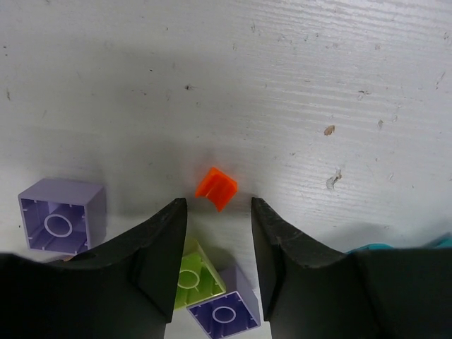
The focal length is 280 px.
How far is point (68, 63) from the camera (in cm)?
12.2
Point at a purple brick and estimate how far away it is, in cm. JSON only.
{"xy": [227, 311], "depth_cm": 15.7}
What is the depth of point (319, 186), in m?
0.145
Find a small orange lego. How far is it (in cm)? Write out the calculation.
Position in the image: (215, 187)
Edge pixels: (202, 179), (231, 199)
Span in pixels = √((231 − 202)² + (199 − 179)²) = 35 px
Actual span ≈ 1.8 cm
Distance from the camera = focal length × actual span ÷ span in pixels = 280 × 1.8 ÷ 35 = 14.4 cm
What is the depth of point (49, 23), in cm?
11.6
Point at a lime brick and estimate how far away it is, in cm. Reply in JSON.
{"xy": [189, 277], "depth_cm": 14.6}
